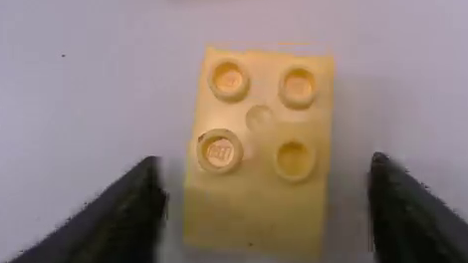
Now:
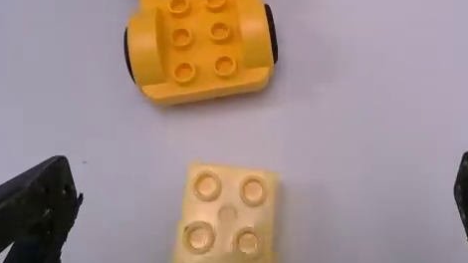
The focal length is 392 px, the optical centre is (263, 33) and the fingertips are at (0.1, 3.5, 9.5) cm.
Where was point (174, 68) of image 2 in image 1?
out of view
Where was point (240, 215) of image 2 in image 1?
[279, 122]
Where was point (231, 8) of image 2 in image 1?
out of view
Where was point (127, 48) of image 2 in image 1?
out of view
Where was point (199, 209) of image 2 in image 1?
[219, 113]
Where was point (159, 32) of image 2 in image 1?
out of view
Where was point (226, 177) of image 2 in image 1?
[258, 68]
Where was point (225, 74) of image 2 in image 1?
out of view
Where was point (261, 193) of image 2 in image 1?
[311, 90]
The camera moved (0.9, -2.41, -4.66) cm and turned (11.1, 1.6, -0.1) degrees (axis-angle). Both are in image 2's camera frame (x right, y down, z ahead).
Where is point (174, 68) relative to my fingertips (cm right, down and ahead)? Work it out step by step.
Match in image 1: out of view, so can't triangulate
Estimated depth ≈ 15.2 cm
Right of the camera = (x - centre x) * depth / focal length = (174 - 263) * 15.2 / 392 = -3.5 cm
Down from the camera = (y - centre y) * depth / focal length = (68 - 33) * 15.2 / 392 = 1.4 cm
From the fingertips = (right, down, depth) - fingertips = (-3.5, 1.4, 15.2) - (0.1, 3.5, 9.5) = (-3.6, -2.1, 5.7) cm
Between the fingers? no
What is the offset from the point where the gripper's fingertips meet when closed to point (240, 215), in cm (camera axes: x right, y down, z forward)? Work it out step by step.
Match in image 1: (279, 122)
Lens distortion: small
With the camera's turn undone = (279, 122) rotated by (-11.1, -1.6, 0.1) degrees = (268, 207)
Parallax in x = 268 - 240 = 28 px
Pixels from centre = 268 - 263 = 5 px
Depth = (focal length * move right - pixels from centre * move ahead) / parallax = (392 * 0.9 - 5 * (-4.66)) / 28 = (352.8 - (-23.3)) / 28 = 376.1 / 28 = 13.4 cm
Right of the camera = (x - centre x) * depth / focal length = (240 - 263) * 13.4 / 392 = -0.8 cm
Down from the camera = (y - centre y) * depth / focal length = (215 - 33) * 13.4 / 392 = 6.2 cm
From the fingertips = (right, down, depth) - fingertips = (-0.8, 6.2, 13.4) - (0.1, 3.5, 9.5) = (-0.9, 2.7, 3.9) cm
Between the fingers? no
